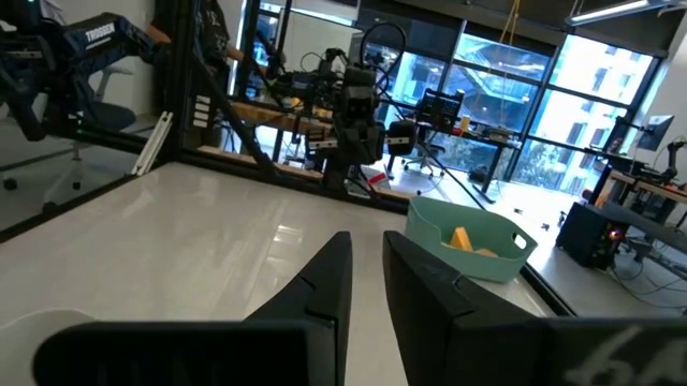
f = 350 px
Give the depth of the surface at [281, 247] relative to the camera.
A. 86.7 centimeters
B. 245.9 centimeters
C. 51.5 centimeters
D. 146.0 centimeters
C

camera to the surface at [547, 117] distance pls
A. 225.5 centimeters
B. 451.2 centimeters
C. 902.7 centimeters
B

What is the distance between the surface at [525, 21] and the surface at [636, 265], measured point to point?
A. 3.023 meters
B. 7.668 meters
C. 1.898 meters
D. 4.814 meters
A

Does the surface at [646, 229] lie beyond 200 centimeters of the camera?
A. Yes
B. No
A

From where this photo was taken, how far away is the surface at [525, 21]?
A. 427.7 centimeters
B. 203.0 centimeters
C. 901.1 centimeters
A

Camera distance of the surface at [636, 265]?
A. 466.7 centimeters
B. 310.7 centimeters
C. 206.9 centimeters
B

